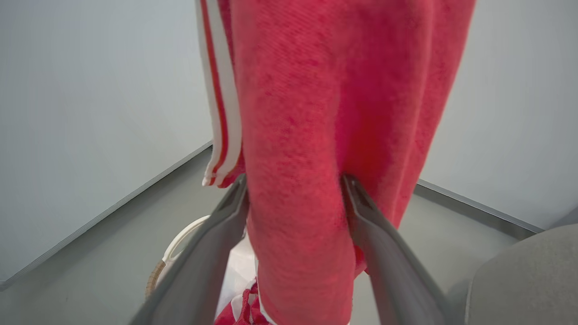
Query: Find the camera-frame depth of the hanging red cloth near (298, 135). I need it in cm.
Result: 8.1 cm
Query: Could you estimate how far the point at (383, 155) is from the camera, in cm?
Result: 10.3 cm
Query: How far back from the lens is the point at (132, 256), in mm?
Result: 520 mm
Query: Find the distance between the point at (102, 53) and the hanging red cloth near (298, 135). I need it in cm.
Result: 50.5 cm
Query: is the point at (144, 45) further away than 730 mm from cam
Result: No
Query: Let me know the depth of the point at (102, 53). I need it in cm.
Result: 39.3 cm
